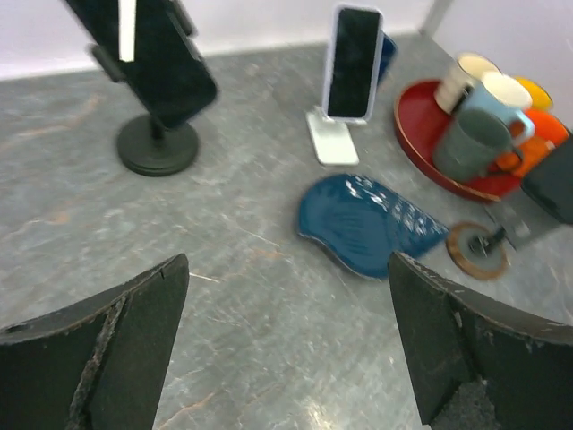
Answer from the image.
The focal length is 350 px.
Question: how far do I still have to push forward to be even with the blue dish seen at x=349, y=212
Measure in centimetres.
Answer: It's 23.3 cm.

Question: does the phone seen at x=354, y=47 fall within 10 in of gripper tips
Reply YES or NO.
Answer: NO

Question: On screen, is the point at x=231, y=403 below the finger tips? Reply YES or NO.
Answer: YES.

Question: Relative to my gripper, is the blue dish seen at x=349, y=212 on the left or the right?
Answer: Right, that's it.

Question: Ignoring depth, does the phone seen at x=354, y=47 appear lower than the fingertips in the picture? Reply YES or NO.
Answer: NO.

